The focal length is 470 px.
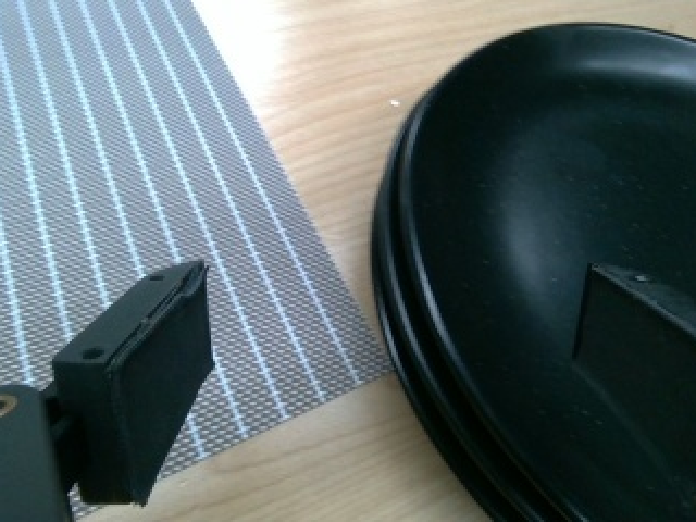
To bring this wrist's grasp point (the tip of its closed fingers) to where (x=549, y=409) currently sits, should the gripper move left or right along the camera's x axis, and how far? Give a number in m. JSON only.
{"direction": "right", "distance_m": 0.041}

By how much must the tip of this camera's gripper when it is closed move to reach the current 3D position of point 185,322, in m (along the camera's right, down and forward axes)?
(-0.041, 0.005, -0.025)

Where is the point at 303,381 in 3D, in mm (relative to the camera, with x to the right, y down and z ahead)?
(-14, 38, 150)

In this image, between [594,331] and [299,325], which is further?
[299,325]

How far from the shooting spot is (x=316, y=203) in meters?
0.187

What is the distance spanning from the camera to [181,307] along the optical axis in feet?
0.279

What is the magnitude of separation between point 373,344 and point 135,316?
0.096 meters

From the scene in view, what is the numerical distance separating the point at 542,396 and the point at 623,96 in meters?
0.137

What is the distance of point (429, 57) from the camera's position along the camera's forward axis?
0.245 m

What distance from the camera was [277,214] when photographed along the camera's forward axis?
0.595 feet

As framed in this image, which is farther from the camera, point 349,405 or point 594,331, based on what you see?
point 349,405

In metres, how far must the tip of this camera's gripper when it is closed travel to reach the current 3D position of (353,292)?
0.058

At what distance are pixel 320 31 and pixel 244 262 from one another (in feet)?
0.465

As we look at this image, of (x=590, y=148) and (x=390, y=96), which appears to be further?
(x=390, y=96)

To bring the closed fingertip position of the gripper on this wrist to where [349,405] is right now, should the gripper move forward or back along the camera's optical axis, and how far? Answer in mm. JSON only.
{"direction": "forward", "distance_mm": 37}

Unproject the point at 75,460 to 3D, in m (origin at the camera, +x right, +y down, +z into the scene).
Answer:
(-0.039, 0.028, 0.066)

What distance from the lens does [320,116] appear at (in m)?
0.211

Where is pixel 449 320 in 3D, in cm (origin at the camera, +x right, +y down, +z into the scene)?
(2.6, 1.6, 12.3)

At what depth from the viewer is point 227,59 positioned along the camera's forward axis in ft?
0.724

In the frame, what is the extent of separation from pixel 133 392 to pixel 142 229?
0.368ft

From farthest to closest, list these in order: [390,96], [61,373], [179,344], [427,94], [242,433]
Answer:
[390,96] → [427,94] → [242,433] → [179,344] → [61,373]

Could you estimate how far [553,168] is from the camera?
0.175 meters

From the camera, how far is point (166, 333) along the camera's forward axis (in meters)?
0.080

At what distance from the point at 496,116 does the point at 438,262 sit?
71mm

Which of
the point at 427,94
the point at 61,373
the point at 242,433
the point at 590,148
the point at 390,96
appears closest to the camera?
the point at 61,373

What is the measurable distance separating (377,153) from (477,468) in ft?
0.441

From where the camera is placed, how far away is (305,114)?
0.210 meters
